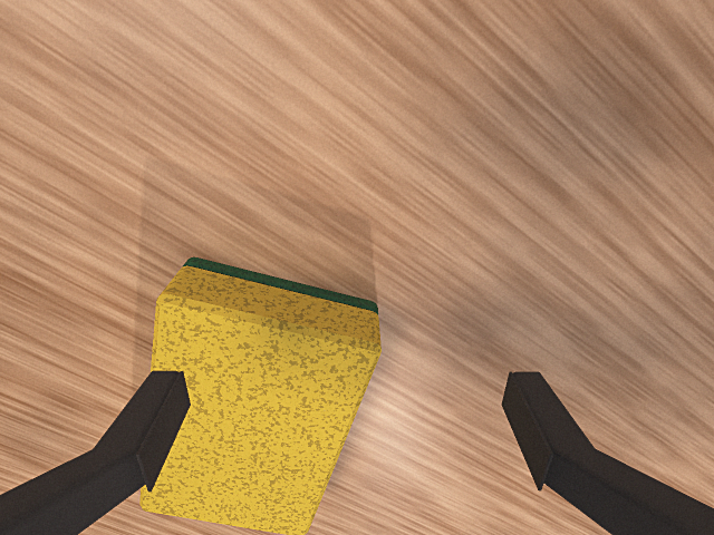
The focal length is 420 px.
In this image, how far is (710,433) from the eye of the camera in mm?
196

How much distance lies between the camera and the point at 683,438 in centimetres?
19.8

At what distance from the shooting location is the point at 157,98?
127mm

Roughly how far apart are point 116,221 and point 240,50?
7.3 cm

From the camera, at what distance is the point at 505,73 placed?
12.4cm

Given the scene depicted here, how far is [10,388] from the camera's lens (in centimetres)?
18.2

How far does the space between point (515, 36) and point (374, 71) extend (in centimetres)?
4.1

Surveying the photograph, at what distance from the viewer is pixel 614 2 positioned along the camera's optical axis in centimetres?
11.6

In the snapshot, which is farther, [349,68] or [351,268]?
[351,268]

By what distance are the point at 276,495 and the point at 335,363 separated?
0.244ft

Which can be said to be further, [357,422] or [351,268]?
[357,422]

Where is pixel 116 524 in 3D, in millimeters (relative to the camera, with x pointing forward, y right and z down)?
(229, -132, 141)

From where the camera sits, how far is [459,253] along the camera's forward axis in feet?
0.498

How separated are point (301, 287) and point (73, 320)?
0.308 feet

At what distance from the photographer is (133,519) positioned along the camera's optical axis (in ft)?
0.745

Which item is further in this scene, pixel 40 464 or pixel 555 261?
pixel 40 464

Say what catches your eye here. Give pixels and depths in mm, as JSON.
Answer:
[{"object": "sponge", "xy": [258, 394], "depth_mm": 146}]

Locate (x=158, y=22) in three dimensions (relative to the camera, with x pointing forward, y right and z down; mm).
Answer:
(118, -56, -69)
